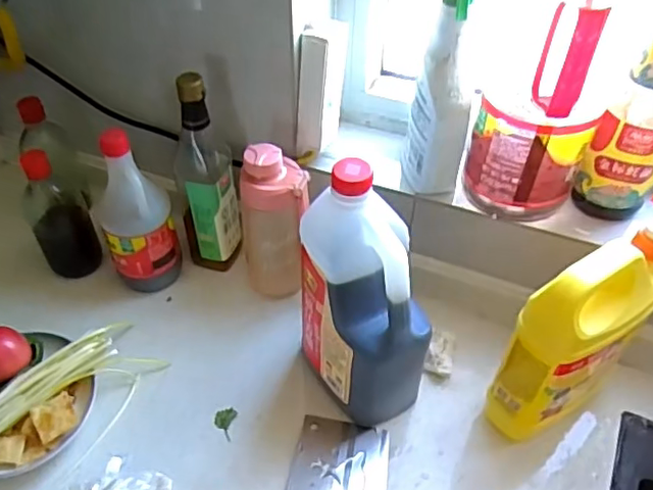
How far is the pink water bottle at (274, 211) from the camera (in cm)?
68.5
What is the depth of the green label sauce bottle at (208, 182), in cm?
69.9
